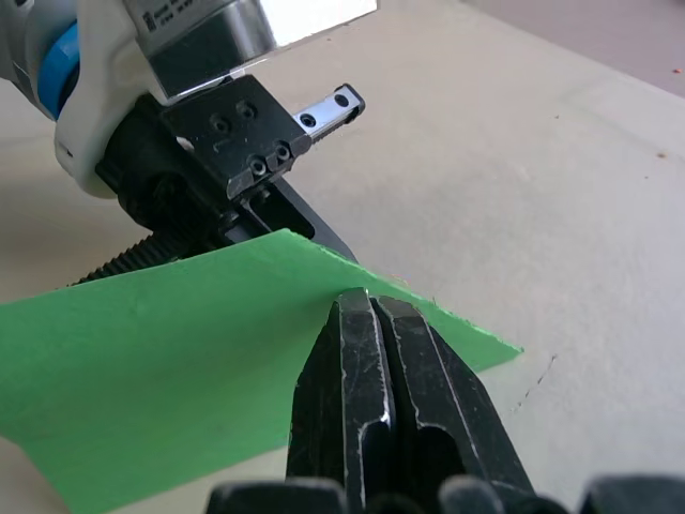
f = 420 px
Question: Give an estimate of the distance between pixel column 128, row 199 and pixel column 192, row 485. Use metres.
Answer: It's about 0.086 m.

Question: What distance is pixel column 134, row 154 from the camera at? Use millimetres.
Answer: Maybe 114 mm.

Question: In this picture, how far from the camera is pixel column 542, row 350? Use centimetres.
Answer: Approximately 14.7 cm.

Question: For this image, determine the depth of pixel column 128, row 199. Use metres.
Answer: Pixel column 128, row 199 sits about 0.120 m away.

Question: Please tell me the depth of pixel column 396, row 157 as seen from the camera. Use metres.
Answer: Approximately 0.214 m.

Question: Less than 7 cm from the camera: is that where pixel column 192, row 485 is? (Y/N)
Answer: N

